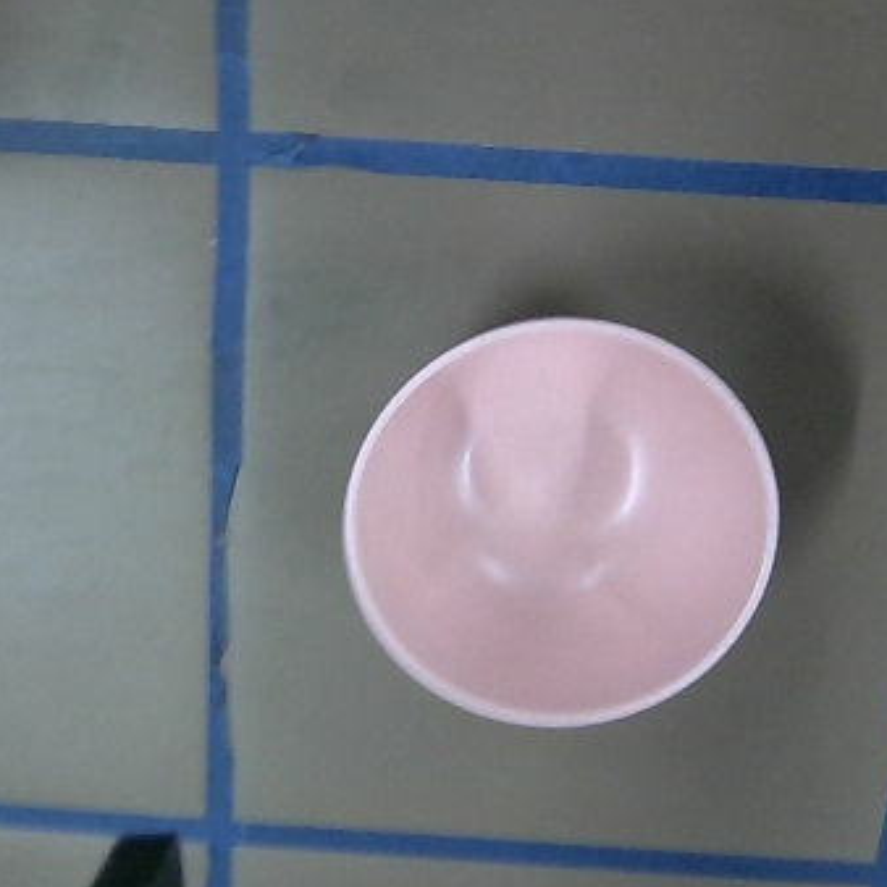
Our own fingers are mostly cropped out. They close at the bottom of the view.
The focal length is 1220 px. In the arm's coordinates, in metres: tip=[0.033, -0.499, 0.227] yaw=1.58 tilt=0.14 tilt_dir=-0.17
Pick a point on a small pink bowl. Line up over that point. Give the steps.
Small pink bowl: at (565, 489)
Spot straight below the gripper: (517, 424)
Error right in the image ≈ 0.016 m
Error up in the image ≈ -0.022 m
Image right, in the arm's axes = (cos(yaw), sin(yaw)) = (cos(1.58), sin(1.58)) = (-0.009, 1.000)
Image up, in the arm's axes = (-sin(yaw), cos(yaw)) = (-1.000, -0.009)
Move = error right × image right + error up × image up = 0.016 × (-0.009, 1.000) + (-0.022) × (-1.000, -0.009) = (0.022, 0.016) m
Target = tip + move = (0.033, -0.499) + (0.022, 0.016) = (0.055, -0.483) m
Length of the move = √(0.022² + 0.016²) = 0.027 m
Lined up before moving (within 0.02 m)? 0.027 ≥ 0.02, so no
